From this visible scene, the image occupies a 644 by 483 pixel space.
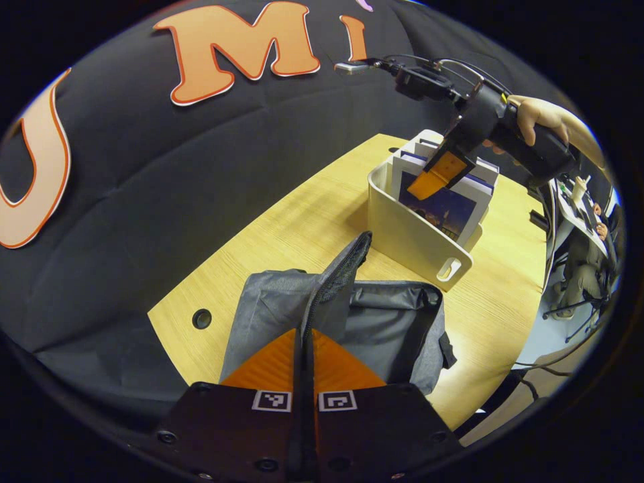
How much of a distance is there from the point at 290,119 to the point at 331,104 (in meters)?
0.170

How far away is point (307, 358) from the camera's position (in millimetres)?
96

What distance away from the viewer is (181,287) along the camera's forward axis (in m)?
0.461

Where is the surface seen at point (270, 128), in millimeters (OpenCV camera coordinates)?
(-108, -290, 411)

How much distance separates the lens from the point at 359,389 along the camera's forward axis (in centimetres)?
6.6

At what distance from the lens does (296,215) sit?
57.3 centimetres

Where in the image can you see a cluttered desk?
[575,202]

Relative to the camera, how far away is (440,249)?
0.328 metres

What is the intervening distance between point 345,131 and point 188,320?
80.1 cm

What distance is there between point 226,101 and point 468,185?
1.395 feet

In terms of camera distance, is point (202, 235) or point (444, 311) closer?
point (444, 311)

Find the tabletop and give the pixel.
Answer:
(286, 229)

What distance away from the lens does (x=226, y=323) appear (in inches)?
15.68

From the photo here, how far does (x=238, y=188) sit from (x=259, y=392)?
47.4cm

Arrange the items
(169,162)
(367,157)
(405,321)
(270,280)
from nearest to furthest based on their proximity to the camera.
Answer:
(169,162)
(405,321)
(270,280)
(367,157)

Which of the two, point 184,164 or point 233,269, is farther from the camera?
point 233,269

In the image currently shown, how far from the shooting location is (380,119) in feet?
2.472

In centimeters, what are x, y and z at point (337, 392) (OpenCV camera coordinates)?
(0.8, 6.7, 6.5)

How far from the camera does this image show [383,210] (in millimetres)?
370
